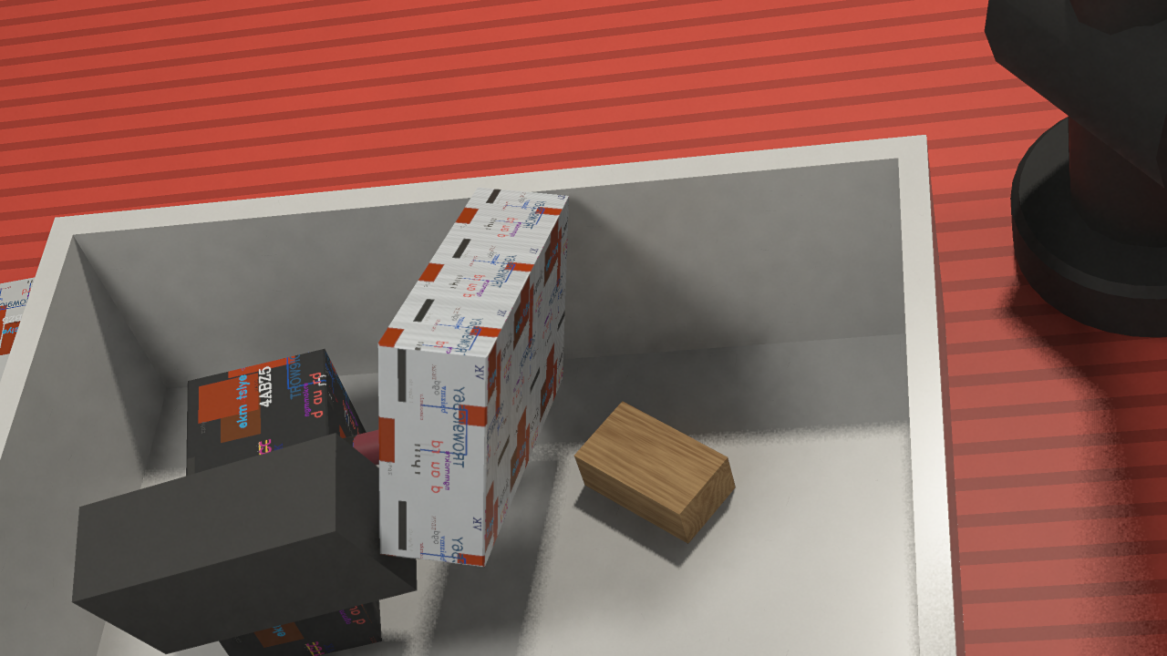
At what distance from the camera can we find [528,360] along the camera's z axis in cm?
77.1

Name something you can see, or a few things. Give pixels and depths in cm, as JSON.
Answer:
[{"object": "box", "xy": [471, 376], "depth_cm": 68.8}]

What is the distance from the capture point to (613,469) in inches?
33.41

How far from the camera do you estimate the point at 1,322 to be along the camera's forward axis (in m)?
0.985

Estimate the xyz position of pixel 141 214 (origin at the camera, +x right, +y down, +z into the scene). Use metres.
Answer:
(-0.203, -0.052, 0.879)

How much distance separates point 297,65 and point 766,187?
391mm

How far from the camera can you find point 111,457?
90.2cm

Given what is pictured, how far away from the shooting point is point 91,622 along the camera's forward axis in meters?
0.870

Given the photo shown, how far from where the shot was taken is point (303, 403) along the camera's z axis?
0.848 metres

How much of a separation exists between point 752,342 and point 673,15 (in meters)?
0.249

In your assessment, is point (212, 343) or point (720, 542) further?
point (212, 343)

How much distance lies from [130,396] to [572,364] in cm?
21.4

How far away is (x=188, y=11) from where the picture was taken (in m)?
1.168

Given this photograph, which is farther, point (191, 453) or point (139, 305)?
point (139, 305)

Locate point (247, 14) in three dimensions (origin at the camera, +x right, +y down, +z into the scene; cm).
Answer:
(-20.2, -18.9, 115.4)

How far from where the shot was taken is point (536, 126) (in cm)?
103.9

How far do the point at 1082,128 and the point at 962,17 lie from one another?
0.213m

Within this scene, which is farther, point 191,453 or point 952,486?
point 191,453
